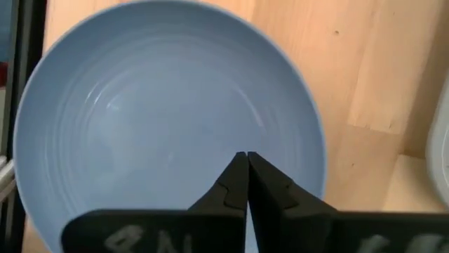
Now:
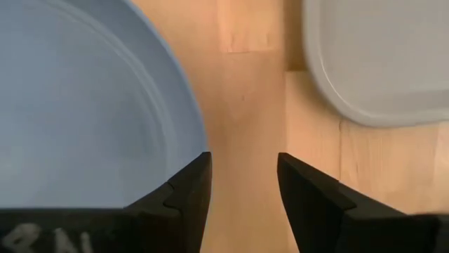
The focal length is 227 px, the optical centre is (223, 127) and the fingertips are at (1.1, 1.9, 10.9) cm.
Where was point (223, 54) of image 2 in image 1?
[347, 125]
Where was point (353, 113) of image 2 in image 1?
out of view
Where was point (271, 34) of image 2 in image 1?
[395, 121]
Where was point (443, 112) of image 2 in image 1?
out of view
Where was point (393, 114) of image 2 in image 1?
out of view
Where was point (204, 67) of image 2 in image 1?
[329, 131]
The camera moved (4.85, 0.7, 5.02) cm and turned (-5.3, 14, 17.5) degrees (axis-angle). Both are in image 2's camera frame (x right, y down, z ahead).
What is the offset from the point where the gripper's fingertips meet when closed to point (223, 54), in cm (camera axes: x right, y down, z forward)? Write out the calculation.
Match in image 1: (347, 125)
Lens distortion: small
With the camera's turn undone = (347, 125) rotated by (5.3, -14, -17.5) degrees = (275, 79)
Parallax in x = 275 - 223 = 52 px
Pixels from centre = 275 - 223 = 52 px
Depth = (focal length * move right - pixels from centre * move ahead) / parallax = (227 * 4.85 - 52 * 5.02) / 52 = (1100.95 - 261.04) / 52 = 839.91 / 52 = 16.2 cm
Right of the camera = (x - centre x) * depth / focal length = (223 - 223) * 16.2 / 227 = 0.0 cm
Down from the camera = (y - centre y) * depth / focal length = (54 - 127) * 16.2 / 227 = -5.2 cm
From the fingertips = (right, down, depth) - fingertips = (0.0, -5.2, 16.2) - (1.1, 1.9, 10.9) = (-1.1, -7.1, 5.3) cm
Between the fingers? no
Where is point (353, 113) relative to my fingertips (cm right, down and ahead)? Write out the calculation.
Match in image 1: out of view, so can't triangulate
Depth by eye: about 15.7 cm
Right of the camera = (x - centre x) * depth / focal length = (353 - 223) * 15.7 / 227 = 9.0 cm
Down from the camera = (y - centre y) * depth / focal length = (113 - 127) * 15.7 / 227 = -1.0 cm
From the fingertips = (right, down, depth) - fingertips = (9.0, -1.0, 15.7) - (1.1, 1.9, 10.9) = (7.9, -2.9, 4.8) cm
Between the fingers? no
